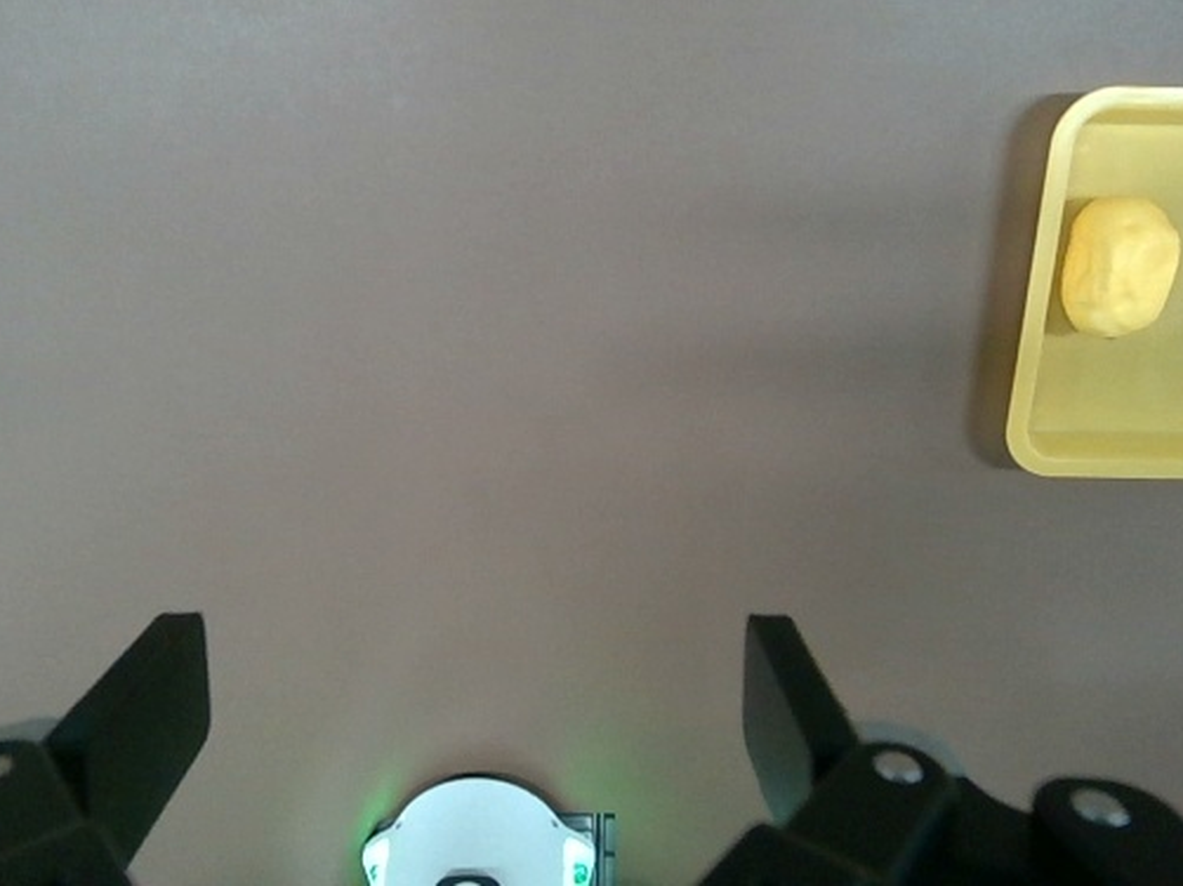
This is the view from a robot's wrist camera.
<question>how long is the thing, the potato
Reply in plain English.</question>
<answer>Roughly 8.8 centimeters at its longest.</answer>
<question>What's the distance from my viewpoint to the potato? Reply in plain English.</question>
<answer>Approximately 56.4 centimeters.</answer>
